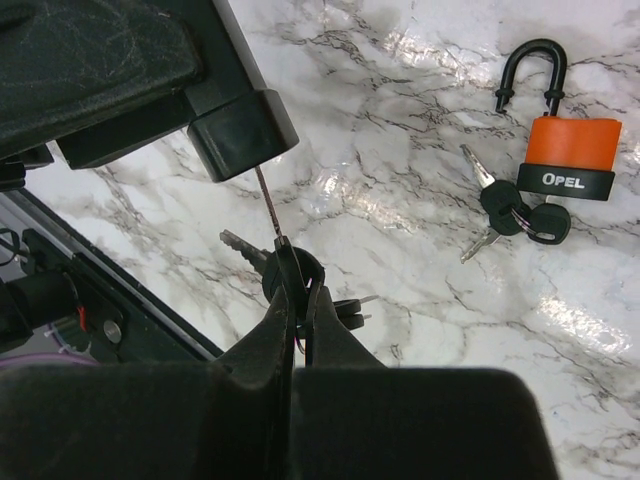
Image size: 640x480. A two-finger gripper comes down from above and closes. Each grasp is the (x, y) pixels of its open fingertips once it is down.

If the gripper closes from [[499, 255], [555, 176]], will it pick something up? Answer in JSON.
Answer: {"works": false, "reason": "blocked"}

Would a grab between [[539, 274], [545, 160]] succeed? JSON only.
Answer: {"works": false, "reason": "blocked"}

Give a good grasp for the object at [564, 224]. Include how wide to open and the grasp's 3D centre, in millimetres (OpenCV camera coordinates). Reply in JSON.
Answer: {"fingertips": [[458, 193], [591, 236]], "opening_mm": 80, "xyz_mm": [123, -18, 242]}

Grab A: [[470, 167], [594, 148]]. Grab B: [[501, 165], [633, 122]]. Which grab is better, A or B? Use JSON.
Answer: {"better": "B", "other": "finger_hits_object"}

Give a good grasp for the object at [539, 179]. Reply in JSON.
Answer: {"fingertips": [[505, 150], [634, 129]]}

